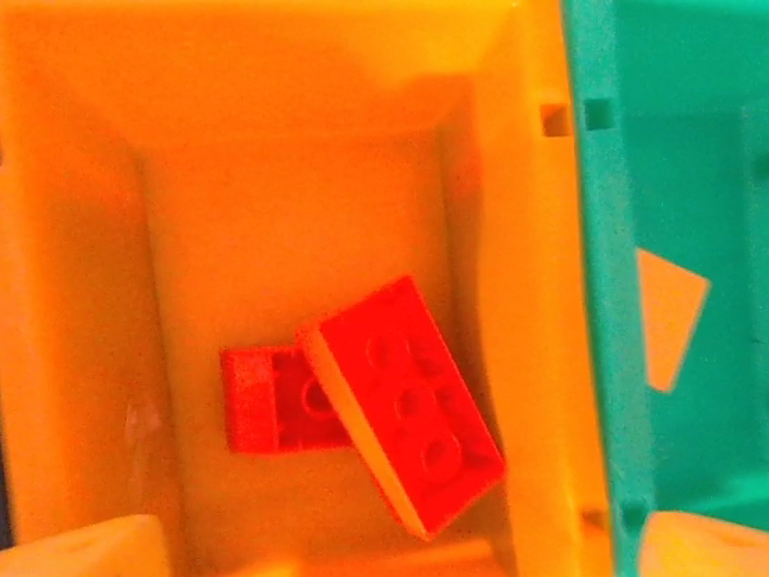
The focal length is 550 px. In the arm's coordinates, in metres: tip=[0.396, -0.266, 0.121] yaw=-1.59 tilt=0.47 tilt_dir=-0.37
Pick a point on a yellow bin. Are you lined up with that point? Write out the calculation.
Yellow bin: pixel (71, 278)
Going straight down, the gripper lands at: (366, 466)
Gap right in the picture ~ -0.064 m
Gap up in the picture ~ 0.048 m
Picture right, in the arm's axes = (cos(yaw), sin(yaw)) = (cos(-1.59), sin(-1.59)) = (-0.019, -1.000)
Picture up, in the arm's axes = (-sin(yaw), cos(yaw)) = (1.000, -0.019)
Move = gap right * picture right + gap up * picture up = -0.064 * (-0.019, -1.000) + 0.048 * (1.000, -0.019) = (0.049, 0.063) m
Goal = tip + move = (0.396, -0.266) + (0.049, 0.063) = (0.445, -0.203) m
Distance to move = sqrt(0.049**2 + 0.063**2) = 0.080 m
Lined up (within 0.02 m)? 0.080 >= 0.02, so no
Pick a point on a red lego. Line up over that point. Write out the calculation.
Red lego: pixel (407, 404)
Going straight down, the gripper lands at: (366, 466)
Gap right in the picture ~ 0.012 m
Gap up in the picture ~ 0.017 m
Picture right, in the arm's axes = (cos(yaw), sin(yaw)) = (cos(-1.59), sin(-1.59)) = (-0.019, -1.000)
Picture up, in the arm's axes = (-sin(yaw), cos(yaw)) = (1.000, -0.019)
Move = gap right * picture right + gap up * picture up = 0.012 * (-0.019, -1.000) + 0.017 * (1.000, -0.019) = (0.017, -0.012) m
Goal = tip + move = (0.396, -0.266) + (0.017, -0.012) = (0.413, -0.278) m
Distance to move = sqrt(0.017**2 + (-0.012)**2) = 0.021 m
Lined up to begin with (within 0.02 m)? 0.021 >= 0.02, so no
